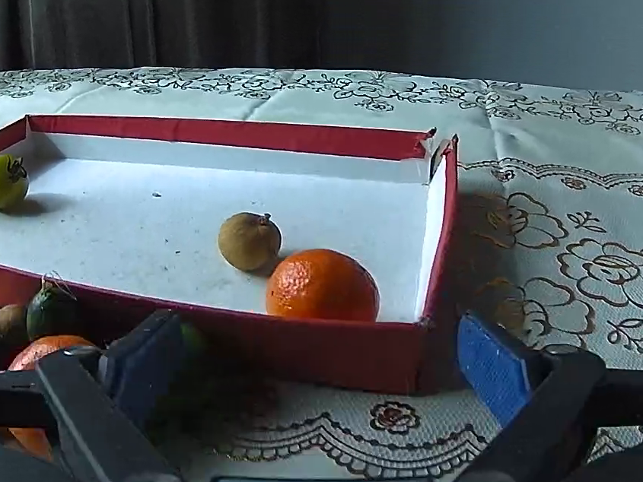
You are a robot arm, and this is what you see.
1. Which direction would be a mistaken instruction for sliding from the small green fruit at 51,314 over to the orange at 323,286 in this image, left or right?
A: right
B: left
B
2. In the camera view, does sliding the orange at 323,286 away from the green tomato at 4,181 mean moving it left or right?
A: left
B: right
B
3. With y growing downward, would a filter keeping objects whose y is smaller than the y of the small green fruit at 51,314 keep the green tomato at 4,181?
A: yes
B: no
A
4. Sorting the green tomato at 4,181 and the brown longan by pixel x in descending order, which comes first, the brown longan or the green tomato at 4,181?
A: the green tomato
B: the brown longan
B
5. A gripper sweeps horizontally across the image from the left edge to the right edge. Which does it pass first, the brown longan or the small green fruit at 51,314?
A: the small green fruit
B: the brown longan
A
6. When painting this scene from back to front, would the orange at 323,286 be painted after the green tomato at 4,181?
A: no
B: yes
B
